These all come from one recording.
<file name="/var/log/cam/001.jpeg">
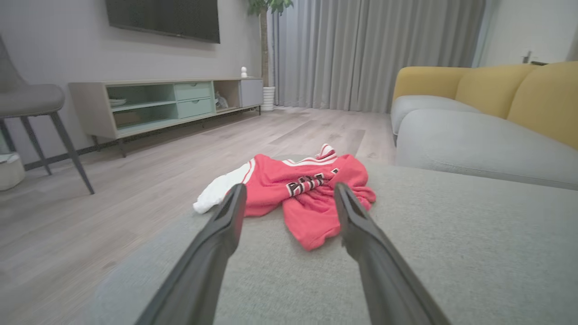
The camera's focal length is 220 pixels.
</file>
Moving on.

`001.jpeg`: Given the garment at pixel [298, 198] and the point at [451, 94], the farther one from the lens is the point at [451, 94].
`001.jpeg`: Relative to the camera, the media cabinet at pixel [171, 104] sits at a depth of 1.85 m.
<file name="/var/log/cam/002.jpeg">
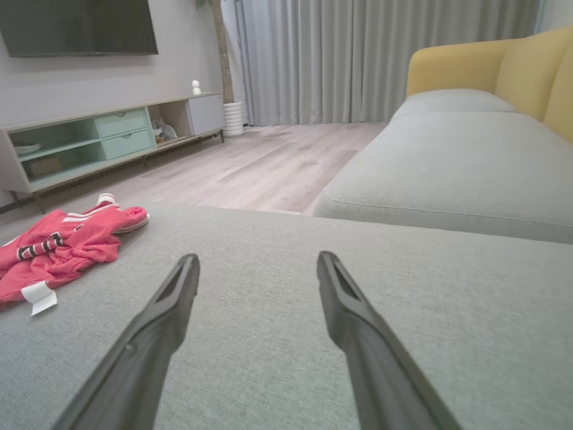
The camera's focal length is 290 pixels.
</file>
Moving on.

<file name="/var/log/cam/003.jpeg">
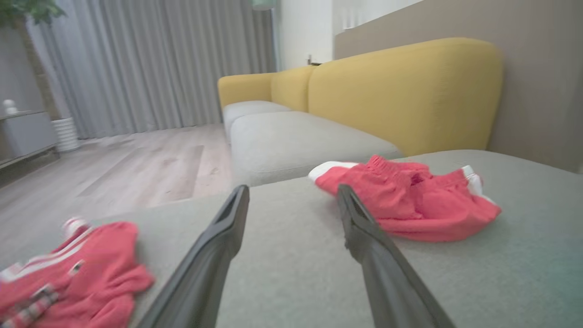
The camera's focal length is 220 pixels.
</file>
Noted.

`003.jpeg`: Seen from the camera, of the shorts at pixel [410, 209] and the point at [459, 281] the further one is the shorts at pixel [410, 209].
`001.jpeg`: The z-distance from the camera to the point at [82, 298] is 0.58 m.
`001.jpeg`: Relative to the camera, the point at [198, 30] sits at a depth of 2.17 m.
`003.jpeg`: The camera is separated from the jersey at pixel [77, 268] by 0.21 m.
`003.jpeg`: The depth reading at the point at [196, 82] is 3.22 m.
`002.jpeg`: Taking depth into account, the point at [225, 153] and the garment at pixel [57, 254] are 2.41 m apart.
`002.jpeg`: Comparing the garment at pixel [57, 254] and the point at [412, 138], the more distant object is the point at [412, 138].
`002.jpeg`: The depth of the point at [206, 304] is 0.26 m.
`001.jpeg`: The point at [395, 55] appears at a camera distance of 3.12 m.
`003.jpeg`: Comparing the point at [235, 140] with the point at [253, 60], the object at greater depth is the point at [253, 60].
